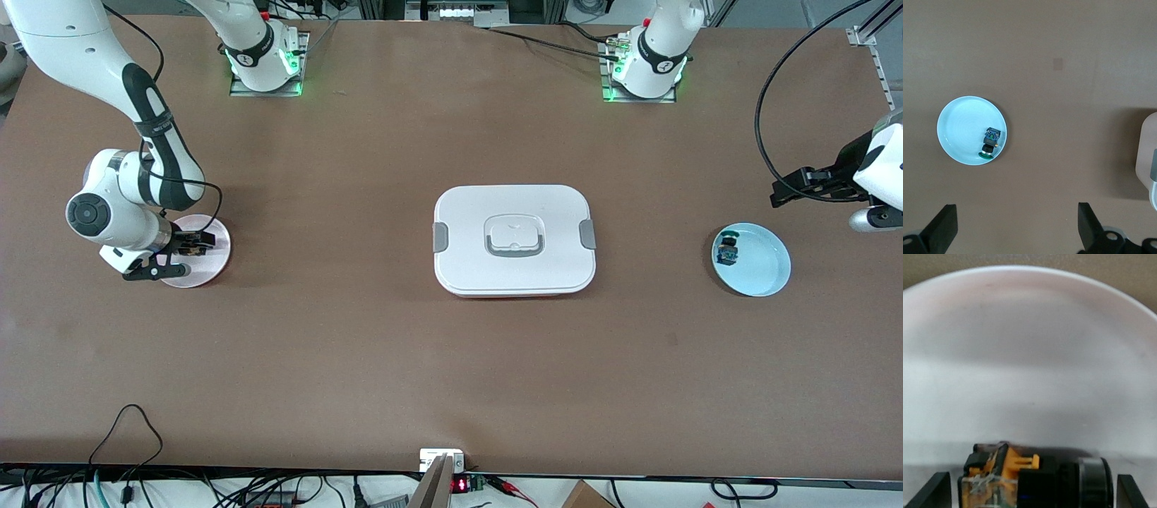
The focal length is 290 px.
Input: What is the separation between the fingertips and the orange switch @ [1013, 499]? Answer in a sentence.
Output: The orange switch @ [1013, 499] sits 1.6 inches from the gripper's fingertips.
